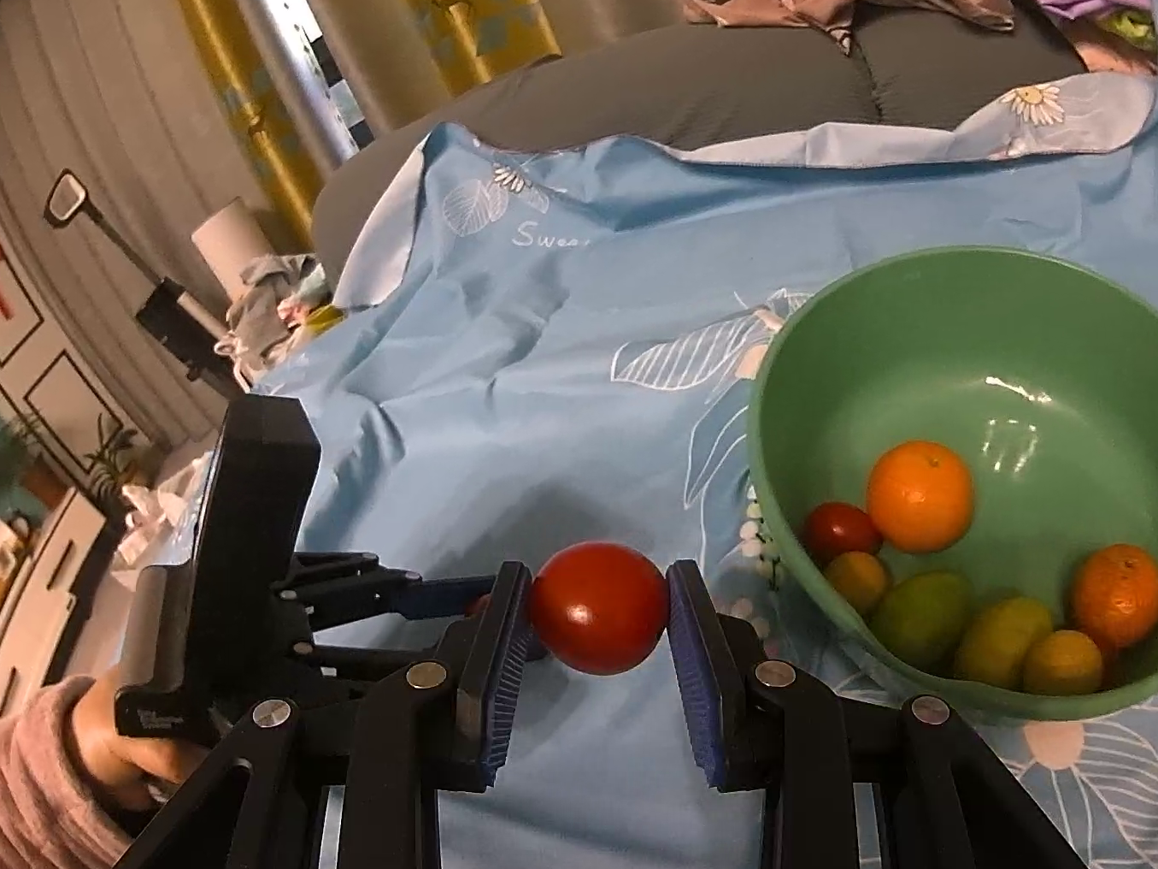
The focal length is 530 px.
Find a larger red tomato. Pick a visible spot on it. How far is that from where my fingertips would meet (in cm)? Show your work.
Where the fingertips would meet: pixel (602, 585), depth ~ 12.9 cm
Larger red tomato: pixel (598, 607), depth ~ 10.6 cm
Forward = object depth - fingertip depth = 10.6 - 12.9 = -2.3 cm
Right of the fingertips ~ -0.1 cm
Down from the fingertips ~ -0.2 cm
Distance = sqrt(forward**2 + right**2 + down**2) = sqrt((-2.3)**2 + (-0.1)**2 + (-0.2)**2) = 2.3 cm
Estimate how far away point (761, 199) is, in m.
0.476
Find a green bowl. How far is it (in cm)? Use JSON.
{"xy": [1028, 299], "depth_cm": 18.0}
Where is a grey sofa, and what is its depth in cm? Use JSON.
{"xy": [686, 77], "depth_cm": 45.4}
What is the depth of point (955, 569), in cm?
17.4
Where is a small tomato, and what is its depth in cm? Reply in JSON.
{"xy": [841, 529], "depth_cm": 19.0}
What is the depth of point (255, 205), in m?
1.056
